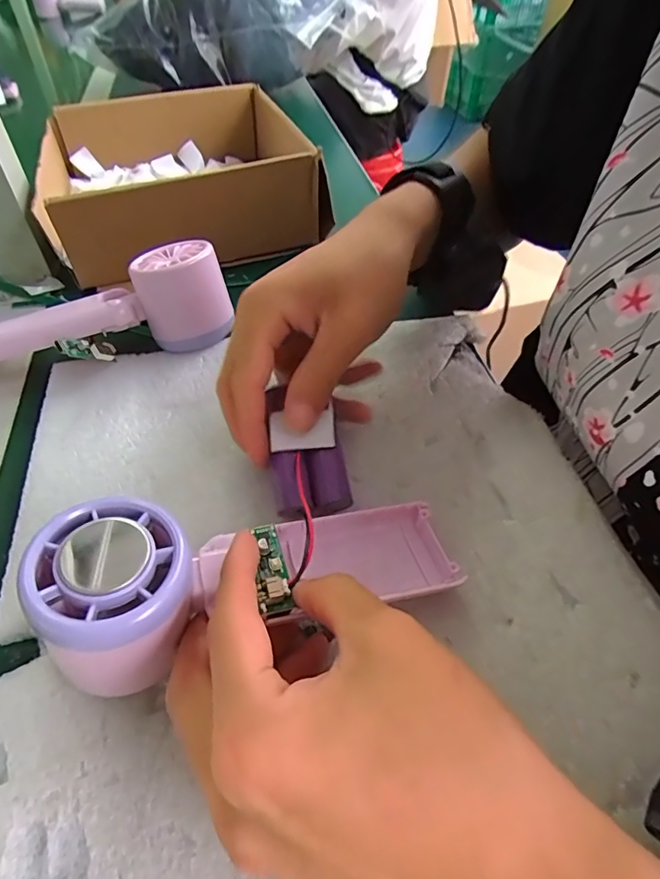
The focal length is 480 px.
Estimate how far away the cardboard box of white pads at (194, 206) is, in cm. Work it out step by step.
Endpoints: (33, 200), (321, 164)
Physical size ≈ 26.1 cm
Size in pixels = √((321 - 33)² + (200 - 164)²) = 290 px
Distance from the camera = focal length · physical size / size in pixels = 480 · 26.1 / 290 = 43.2 cm
